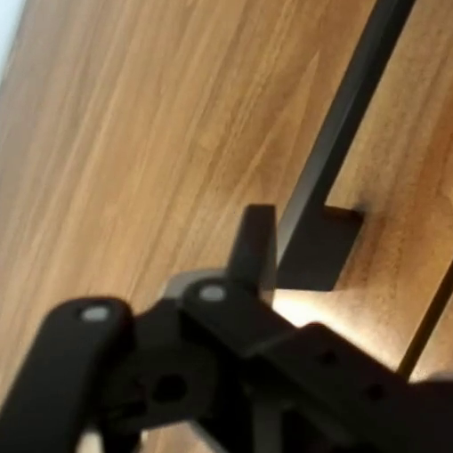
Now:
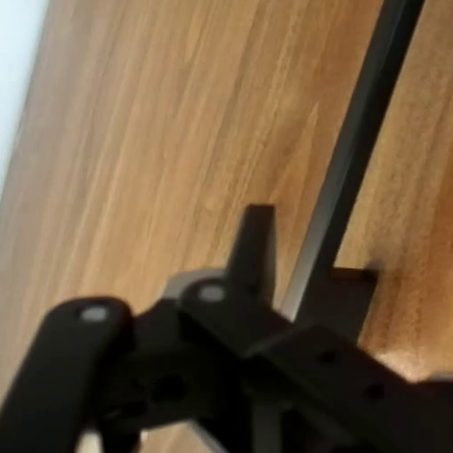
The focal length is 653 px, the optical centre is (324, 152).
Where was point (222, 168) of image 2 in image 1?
[220, 107]
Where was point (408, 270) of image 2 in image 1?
[393, 212]
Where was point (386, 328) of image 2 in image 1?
[368, 264]
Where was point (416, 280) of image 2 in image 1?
[400, 222]
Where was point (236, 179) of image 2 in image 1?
[232, 118]
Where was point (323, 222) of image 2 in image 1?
[320, 162]
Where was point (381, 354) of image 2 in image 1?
[361, 288]
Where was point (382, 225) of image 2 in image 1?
[372, 170]
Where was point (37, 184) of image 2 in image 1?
[27, 111]
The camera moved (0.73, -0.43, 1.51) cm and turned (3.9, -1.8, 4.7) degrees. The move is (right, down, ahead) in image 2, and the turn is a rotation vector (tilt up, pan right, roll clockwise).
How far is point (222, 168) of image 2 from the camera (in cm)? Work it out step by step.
Match in image 1: (220, 107)
Lens distortion: small
Corrected for the turn = (220, 107) rotated by (-3.9, 1.8, -4.7) degrees = (240, 159)
Shift in x = 240 − 222 = 18 px
Pixels from centre = 240 − 324 = -84 px
Depth = (focal length × move right − pixels from centre × move ahead) / shift = (653 × 0.73 − (-84) × 1.51) / 18 = (476.69 − (-126.84)) / 18 = 603.53 / 18 = 33.5 cm
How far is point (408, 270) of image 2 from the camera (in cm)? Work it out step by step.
Match in image 1: (393, 212)
Lens distortion: small
Corrected for the turn = (393, 212) rotated by (-3.9, 1.8, -4.7) degrees = (421, 251)
Shift in y = 251 − 270 = -19 px
Pixels from centre = 251 − 152 = 99 px
Depth = (focal length × move down − pixels from centre × move ahead) / shift = (653 × (-0.43) − 99 × 1.51) / (-19) = (-280.79 − 149.49) / (-19) = -430.28 / (-19) = 22.6 cm
